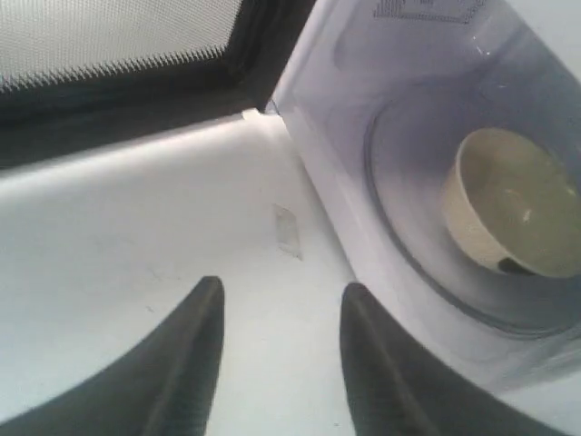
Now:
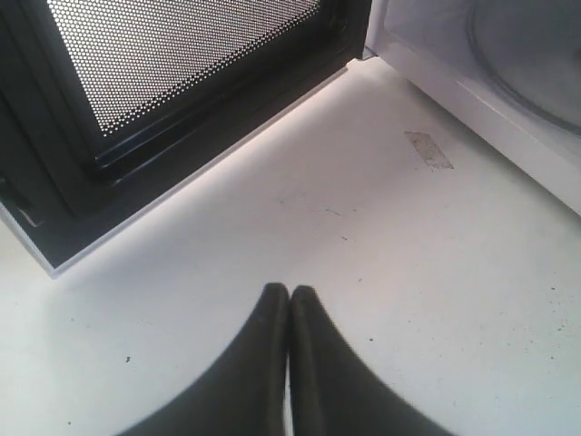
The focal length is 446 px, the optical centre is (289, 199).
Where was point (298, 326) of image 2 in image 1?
on the gripper
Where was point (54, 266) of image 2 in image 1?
out of view
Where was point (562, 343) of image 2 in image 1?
out of view
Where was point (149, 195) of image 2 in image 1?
out of view
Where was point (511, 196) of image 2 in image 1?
hidden
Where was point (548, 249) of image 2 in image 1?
hidden
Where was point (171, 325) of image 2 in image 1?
out of view
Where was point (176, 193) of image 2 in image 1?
out of view
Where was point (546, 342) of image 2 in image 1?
out of view
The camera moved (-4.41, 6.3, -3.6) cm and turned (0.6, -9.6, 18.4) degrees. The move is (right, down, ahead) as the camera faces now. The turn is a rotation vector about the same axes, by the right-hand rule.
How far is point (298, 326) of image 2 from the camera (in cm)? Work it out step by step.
Match in image 1: it moves with the camera, so can't triangulate
Depth ≈ 10.5 cm
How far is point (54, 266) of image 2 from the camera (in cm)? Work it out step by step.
Match in image 1: out of view, so can't triangulate
Depth ≈ 32.2 cm
